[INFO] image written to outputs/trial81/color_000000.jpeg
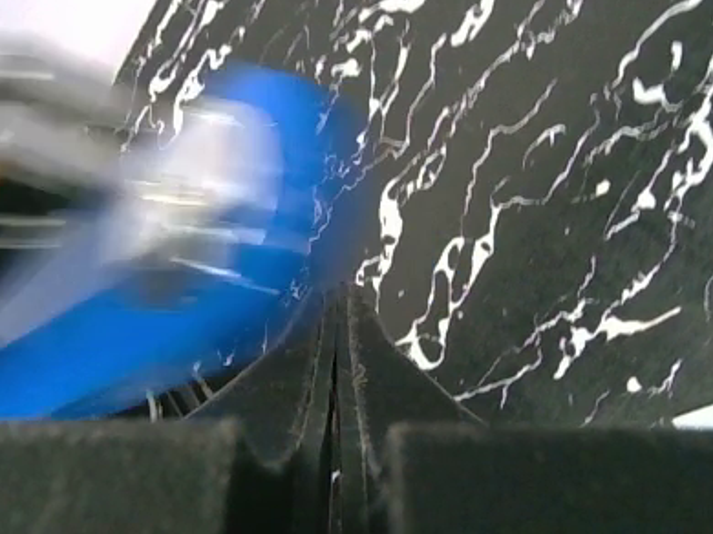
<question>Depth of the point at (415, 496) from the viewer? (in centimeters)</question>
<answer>around 3.5 cm</answer>
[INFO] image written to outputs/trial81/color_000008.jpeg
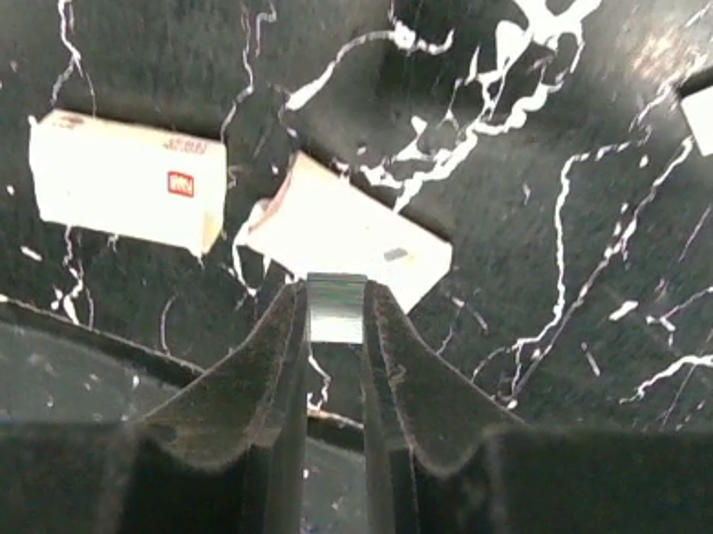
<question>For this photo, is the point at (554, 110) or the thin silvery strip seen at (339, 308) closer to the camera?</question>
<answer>the thin silvery strip seen at (339, 308)</answer>
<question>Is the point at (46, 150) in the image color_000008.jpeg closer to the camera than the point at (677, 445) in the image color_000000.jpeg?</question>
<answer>no</answer>
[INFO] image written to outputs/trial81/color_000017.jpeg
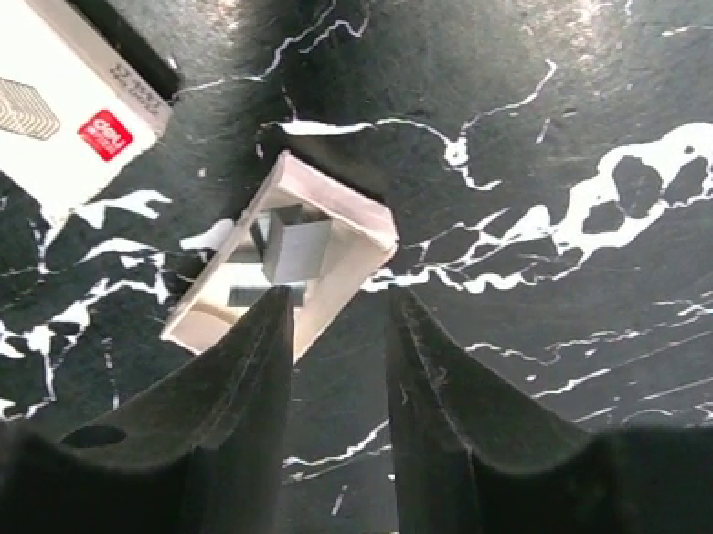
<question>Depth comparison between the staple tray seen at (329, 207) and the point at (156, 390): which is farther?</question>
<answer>the staple tray seen at (329, 207)</answer>
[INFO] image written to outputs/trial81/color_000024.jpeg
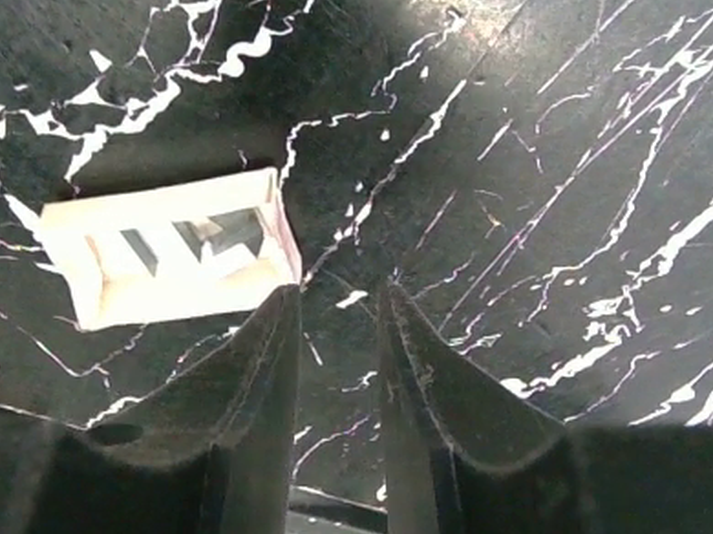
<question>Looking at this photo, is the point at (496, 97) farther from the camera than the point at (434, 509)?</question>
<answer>yes</answer>
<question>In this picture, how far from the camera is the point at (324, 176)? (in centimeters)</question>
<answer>around 16.5 cm</answer>
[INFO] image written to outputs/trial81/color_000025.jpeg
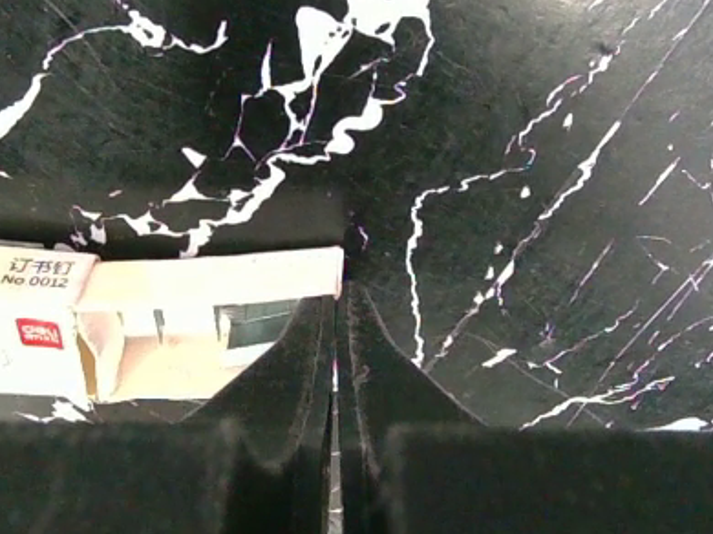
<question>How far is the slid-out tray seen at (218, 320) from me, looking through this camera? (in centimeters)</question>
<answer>around 15.3 cm</answer>
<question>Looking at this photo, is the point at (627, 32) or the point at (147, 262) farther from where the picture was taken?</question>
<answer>the point at (147, 262)</answer>
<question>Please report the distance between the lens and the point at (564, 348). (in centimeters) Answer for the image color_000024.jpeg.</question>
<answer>around 21.2 cm</answer>
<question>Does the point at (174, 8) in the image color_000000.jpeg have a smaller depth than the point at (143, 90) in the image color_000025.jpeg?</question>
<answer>no</answer>
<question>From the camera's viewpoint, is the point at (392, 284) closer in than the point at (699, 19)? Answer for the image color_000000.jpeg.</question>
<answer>no</answer>
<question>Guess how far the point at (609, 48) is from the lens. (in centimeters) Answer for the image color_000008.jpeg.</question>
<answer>around 17.7 cm</answer>
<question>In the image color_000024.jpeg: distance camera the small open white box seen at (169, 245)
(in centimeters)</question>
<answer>around 16.7 cm</answer>
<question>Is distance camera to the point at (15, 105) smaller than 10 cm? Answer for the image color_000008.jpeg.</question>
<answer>no</answer>
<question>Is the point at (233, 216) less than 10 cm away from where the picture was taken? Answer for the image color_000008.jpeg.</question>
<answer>no</answer>
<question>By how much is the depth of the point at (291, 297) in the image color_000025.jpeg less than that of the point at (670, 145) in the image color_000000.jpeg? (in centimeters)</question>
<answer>17.9 cm</answer>
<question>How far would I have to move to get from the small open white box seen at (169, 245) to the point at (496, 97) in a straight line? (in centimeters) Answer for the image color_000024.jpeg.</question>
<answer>around 8.2 cm</answer>
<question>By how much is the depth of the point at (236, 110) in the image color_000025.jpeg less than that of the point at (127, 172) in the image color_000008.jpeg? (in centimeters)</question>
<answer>8.2 cm</answer>
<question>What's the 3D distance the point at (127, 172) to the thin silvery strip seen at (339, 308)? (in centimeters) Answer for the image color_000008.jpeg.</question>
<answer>around 8.7 cm</answer>
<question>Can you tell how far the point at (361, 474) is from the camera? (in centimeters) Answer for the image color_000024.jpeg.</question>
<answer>around 25.2 cm</answer>
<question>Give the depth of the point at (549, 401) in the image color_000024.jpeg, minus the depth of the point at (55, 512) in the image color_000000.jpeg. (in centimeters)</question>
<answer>19.7 cm</answer>
